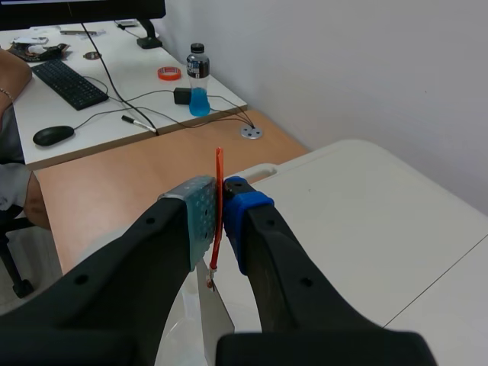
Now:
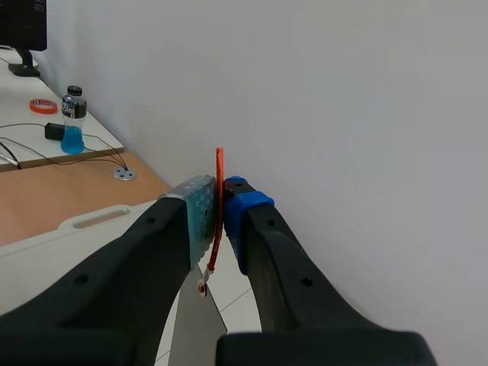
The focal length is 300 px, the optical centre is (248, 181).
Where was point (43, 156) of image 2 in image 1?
[175, 121]
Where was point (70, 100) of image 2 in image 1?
[194, 59]
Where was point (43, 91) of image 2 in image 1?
[166, 59]
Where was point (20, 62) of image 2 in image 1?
[145, 35]
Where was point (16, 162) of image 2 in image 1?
[154, 129]
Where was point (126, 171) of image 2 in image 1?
[253, 129]
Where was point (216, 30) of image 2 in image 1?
out of view
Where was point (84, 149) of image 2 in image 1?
[210, 110]
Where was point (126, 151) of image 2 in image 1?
[249, 108]
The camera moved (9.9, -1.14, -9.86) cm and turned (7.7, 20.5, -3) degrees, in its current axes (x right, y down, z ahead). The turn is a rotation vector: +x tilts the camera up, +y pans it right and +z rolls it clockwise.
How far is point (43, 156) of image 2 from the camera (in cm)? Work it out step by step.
In image 1: (175, 121)
Lens distortion: small
With the camera's turn undone = (175, 121) rotated by (-7.7, -20.5, 3) degrees = (50, 149)
Shift in x = 50 - 43 = 7 px, too small to triangulate
Depth by eye: about 92.7 cm
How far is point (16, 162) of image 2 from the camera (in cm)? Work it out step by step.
In image 1: (154, 129)
Lens distortion: small
With the camera's turn undone = (154, 129) rotated by (-7.7, -20.5, 3) degrees = (20, 155)
Shift in y = 155 - 162 = -7 px, too small to triangulate
Depth by eye: about 86.6 cm
